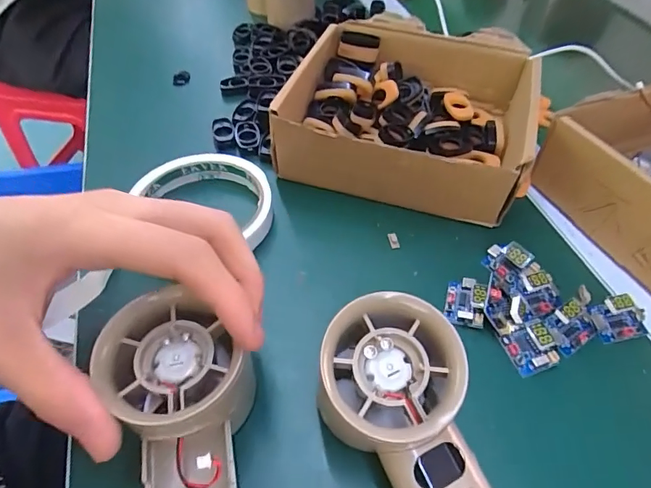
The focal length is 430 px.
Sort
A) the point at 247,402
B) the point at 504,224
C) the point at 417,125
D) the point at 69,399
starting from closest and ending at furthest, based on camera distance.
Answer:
1. the point at 69,399
2. the point at 247,402
3. the point at 504,224
4. the point at 417,125

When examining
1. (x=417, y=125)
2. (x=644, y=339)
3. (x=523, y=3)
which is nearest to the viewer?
(x=644, y=339)

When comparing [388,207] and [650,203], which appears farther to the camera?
[388,207]

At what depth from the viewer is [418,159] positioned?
263 millimetres

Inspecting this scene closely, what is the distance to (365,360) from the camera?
180 millimetres

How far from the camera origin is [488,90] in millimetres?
368

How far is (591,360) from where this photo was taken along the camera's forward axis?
22.9 cm

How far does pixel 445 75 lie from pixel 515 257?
0.189 m

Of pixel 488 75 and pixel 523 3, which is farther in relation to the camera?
pixel 523 3

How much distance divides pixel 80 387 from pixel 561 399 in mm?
219

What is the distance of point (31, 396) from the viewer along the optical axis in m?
0.155

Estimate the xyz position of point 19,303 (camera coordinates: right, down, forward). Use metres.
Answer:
(-0.107, 0.021, 0.158)

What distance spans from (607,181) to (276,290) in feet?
0.689

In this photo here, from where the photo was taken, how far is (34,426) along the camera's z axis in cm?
33.5

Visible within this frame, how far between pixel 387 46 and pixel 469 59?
0.068 meters

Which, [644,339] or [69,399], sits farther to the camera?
[644,339]

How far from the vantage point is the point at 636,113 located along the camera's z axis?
1.026 feet

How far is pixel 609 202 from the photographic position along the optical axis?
25.9cm

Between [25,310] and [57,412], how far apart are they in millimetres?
37

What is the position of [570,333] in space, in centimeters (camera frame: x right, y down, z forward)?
(13.6, 5.0, 23.4)

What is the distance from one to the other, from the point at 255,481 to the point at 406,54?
1.074 ft

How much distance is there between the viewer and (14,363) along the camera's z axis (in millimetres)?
156

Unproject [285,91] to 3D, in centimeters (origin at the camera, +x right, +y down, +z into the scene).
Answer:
(-2.6, -10.2, 29.1)
